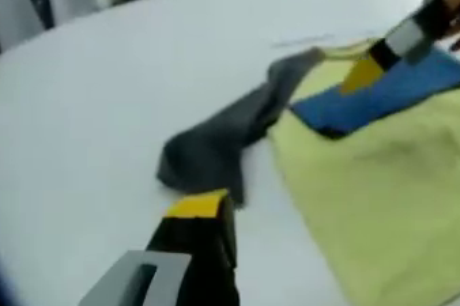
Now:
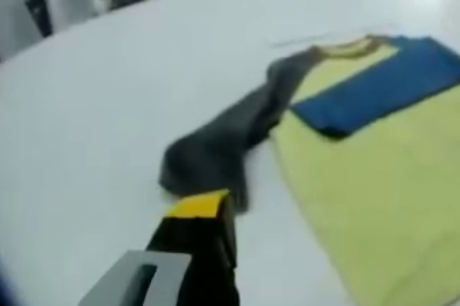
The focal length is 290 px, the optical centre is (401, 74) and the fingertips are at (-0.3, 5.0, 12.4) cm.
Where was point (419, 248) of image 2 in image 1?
[414, 247]
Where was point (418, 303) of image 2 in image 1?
[415, 302]
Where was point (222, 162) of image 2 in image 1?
[221, 159]
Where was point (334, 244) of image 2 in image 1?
[329, 242]
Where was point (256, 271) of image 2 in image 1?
[254, 266]
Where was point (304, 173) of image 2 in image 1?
[301, 171]
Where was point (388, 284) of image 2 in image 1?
[385, 282]
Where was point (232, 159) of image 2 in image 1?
[230, 156]
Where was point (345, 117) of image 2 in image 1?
[343, 117]
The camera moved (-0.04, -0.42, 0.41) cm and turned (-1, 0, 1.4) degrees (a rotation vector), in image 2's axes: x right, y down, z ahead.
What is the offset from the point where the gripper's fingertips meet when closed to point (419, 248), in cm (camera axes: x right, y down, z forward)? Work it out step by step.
Same point in image 1: (414, 247)
Lens distortion: too large to triangulate
Depth by eye ≈ 21.6 cm
Right of the camera ≈ 1.6 cm
Down from the camera ≈ 15.0 cm
From the fingertips = (right, down, depth) - fingertips = (1.6, 15.0, 21.6) - (-0.3, 5.0, 12.4) = (1.9, 10.0, 9.2) cm
Would closing now pinch that exact spot? no
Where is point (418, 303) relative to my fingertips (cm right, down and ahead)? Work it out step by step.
Same point in image 1: (415, 302)
Lens distortion: too large to triangulate
Depth by eye ≈ 17.0 cm
Right of the camera ≈ 1.3 cm
Down from the camera ≈ 17.7 cm
From the fingertips = (right, down, depth) - fingertips = (1.3, 17.7, 17.0) - (-0.3, 5.0, 12.4) = (1.6, 12.7, 4.6) cm
Would closing now pinch that exact spot? no
